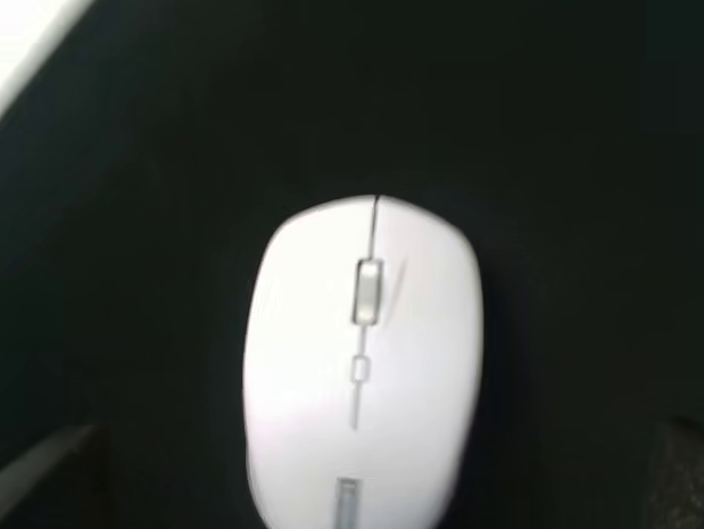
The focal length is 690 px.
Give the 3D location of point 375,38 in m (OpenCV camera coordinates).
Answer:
(0.006, -0.058, 0.179)

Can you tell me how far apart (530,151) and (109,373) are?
132 millimetres

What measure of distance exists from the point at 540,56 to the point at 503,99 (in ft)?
0.05

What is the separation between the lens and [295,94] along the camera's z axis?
0.18m

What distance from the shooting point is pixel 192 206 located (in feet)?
0.62

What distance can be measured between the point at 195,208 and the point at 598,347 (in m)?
0.12

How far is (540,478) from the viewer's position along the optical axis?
20.7 centimetres

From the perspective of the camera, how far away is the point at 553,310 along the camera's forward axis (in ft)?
0.65

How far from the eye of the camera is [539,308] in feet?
0.65

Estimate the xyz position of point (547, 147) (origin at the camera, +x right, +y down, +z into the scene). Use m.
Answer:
(0.052, -0.031, 0.186)

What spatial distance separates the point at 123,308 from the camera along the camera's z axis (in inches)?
7.67

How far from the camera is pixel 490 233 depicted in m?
0.19

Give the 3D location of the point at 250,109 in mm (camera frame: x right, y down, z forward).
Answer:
(-27, -41, 183)

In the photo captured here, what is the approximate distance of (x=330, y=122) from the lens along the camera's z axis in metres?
0.18

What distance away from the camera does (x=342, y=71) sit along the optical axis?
181 millimetres

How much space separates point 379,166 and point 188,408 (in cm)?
8.8
